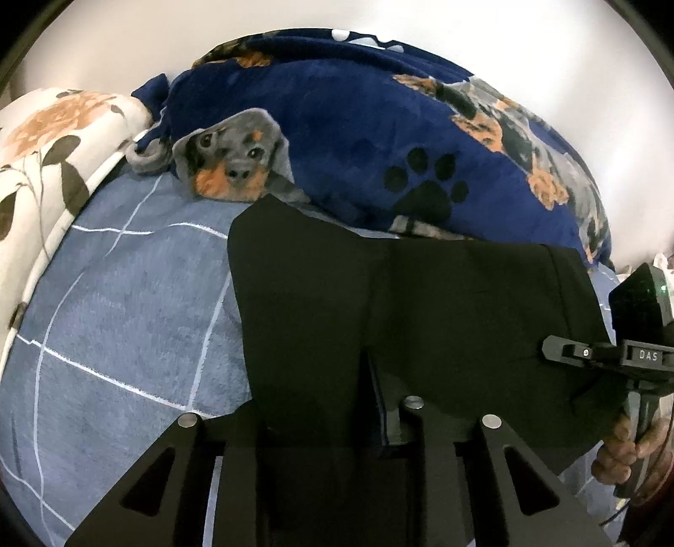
1. What is the distance between the camera and the point at [159, 345]?
130mm
2. Between the point at [159, 345] and the point at [135, 140], what's the distance?
262mm
3. Estimate depth: the point at [506, 175].
194mm
4. How far is the point at [255, 104] from me, looking through this camera?
176mm
